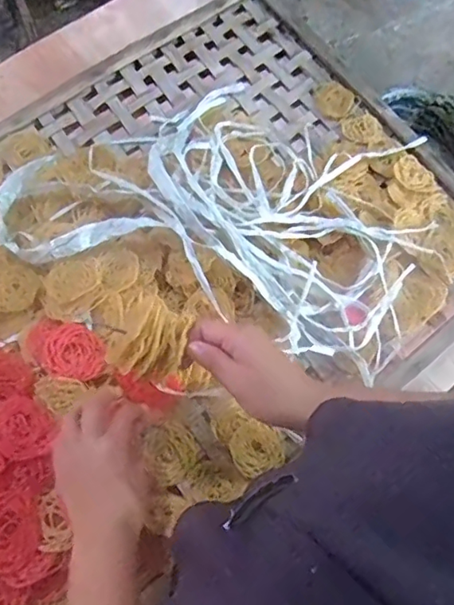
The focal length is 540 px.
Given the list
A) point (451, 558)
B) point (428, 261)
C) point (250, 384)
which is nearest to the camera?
point (451, 558)

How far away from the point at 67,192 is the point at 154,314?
306 mm

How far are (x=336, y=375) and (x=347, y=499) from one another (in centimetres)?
39.1

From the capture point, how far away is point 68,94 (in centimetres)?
74.7

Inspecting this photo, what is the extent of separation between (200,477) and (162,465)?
0.142ft

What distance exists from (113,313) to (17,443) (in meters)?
0.168

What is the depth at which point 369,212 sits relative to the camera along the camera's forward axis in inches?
27.08

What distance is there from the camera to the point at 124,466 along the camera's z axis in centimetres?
49.3

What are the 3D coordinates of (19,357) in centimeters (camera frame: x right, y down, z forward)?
(-22.4, 5.9, 58.0)

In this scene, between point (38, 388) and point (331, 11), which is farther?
point (331, 11)

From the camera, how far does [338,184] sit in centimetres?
71.4

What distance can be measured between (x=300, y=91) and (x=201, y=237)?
30.5cm

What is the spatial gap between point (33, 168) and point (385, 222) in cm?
44.1

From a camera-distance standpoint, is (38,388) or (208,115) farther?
(208,115)

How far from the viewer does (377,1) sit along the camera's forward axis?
166.4 centimetres

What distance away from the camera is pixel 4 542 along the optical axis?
1.672ft

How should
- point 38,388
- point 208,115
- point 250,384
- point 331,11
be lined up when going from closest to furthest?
point 250,384 → point 38,388 → point 208,115 → point 331,11

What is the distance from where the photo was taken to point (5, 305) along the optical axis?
0.614m

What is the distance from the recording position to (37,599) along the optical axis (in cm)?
52.1

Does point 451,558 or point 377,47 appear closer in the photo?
point 451,558

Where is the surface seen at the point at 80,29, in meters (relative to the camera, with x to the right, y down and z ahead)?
(-0.219, -0.408, 0.798)

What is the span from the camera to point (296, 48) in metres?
0.801

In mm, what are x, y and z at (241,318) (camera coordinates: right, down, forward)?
(18, 19, 655)
